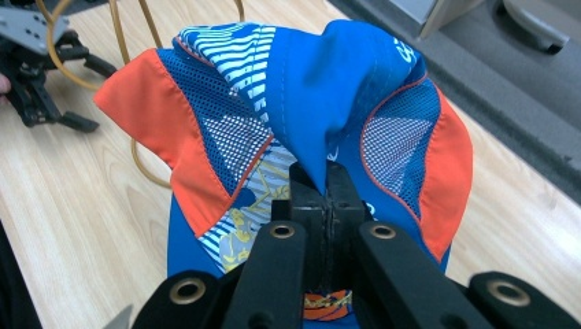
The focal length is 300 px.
What is the true 3D distance from the cap at column 322, row 124 to the spot at pixel column 306, row 192? Tell me briefly. Answer: Close to 2.5 cm.
I'd like to know the distance between the spot at pixel column 214, row 230 and the spot at pixel column 551, row 265. Tell me briefly. Answer: Roughly 43.4 cm in a straight line.
What's the spatial distance between the spot at pixel column 480, row 192 and the spot at pixel column 30, row 98? Tell me briefly. Answer: approx 57.4 cm
Now determine: the cap at column 322, row 124 or the spot at pixel column 551, row 265, which is farther from the camera? Tell me briefly. Answer: The spot at pixel column 551, row 265 is further.
How far does the spot at pixel column 91, row 150 sit from the spot at pixel column 382, row 250? Tell me briefly. Answer: approx 42.7 cm
camera to the spot at pixel column 30, row 98 distance pls
Tell me briefly. Answer: Estimated at 34.2 cm.
Which of the spot at pixel column 306, row 192 and the spot at pixel column 214, row 230 is at the greater distance from the camera? Tell me briefly. Answer: My answer is the spot at pixel column 214, row 230.
